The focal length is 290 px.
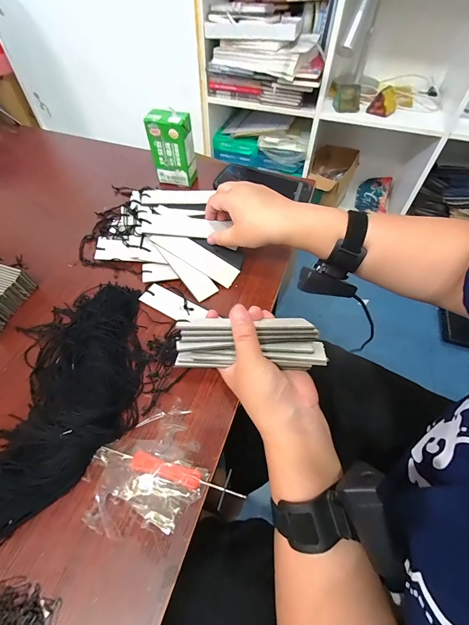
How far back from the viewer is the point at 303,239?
1.085 feet

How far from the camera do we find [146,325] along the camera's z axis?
13.98 inches

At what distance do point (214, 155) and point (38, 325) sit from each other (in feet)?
4.391

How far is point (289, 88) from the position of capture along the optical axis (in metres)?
1.078

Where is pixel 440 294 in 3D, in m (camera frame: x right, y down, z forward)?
(0.230, -0.020, 0.322)

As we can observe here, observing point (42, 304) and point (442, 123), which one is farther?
point (442, 123)

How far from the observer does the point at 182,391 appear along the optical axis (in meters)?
0.305

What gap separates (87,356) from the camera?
305mm

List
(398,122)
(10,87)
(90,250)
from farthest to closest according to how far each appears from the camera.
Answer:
(10,87)
(398,122)
(90,250)

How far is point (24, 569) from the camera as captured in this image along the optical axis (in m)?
0.226

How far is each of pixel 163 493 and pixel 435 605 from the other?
7.90 inches

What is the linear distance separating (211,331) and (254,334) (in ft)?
0.134

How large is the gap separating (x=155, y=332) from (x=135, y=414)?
96 mm

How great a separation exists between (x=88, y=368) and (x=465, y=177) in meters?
1.800

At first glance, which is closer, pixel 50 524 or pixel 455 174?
pixel 50 524

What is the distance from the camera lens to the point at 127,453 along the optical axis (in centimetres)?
27.1

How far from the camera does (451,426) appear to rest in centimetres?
25.1

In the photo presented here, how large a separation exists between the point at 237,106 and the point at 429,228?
1.207m

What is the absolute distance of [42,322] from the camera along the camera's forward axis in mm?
352

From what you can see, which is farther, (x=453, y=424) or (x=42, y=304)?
(x=42, y=304)

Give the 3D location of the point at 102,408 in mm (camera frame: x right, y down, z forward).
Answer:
(-121, 88, 263)

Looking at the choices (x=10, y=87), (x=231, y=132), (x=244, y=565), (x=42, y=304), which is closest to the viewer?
(x=244, y=565)

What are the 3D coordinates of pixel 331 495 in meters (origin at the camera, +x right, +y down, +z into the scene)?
(0.076, 0.144, 0.227)
